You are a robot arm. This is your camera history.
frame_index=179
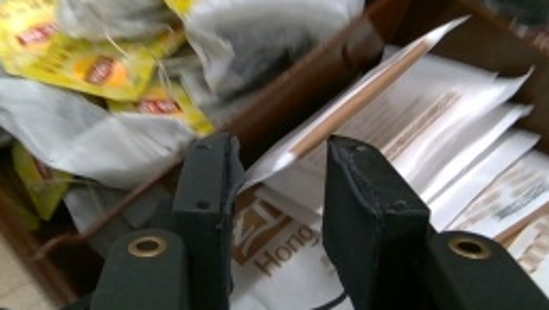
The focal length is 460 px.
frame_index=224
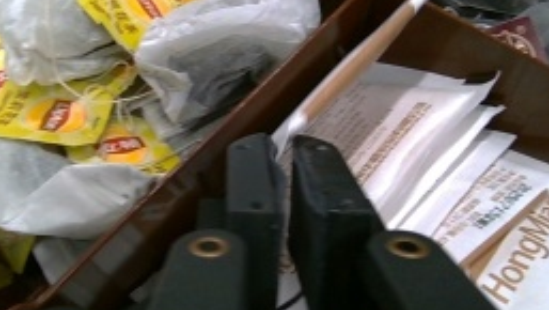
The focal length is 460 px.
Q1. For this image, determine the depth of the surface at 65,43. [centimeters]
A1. 11.9 centimetres

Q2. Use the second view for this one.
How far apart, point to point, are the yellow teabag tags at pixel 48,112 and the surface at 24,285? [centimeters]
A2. 4.9 centimetres

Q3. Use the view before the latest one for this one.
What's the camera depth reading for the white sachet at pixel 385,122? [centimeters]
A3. 13.4 centimetres

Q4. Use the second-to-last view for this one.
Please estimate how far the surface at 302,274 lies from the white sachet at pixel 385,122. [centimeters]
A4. 4.9 centimetres

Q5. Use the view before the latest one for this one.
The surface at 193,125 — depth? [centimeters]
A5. 13.0 centimetres

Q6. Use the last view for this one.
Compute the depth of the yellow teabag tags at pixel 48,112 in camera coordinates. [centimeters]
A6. 12.1 centimetres

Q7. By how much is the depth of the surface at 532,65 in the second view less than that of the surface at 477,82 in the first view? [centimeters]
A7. 2.0 centimetres

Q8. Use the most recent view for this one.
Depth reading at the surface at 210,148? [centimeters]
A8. 10.2 centimetres

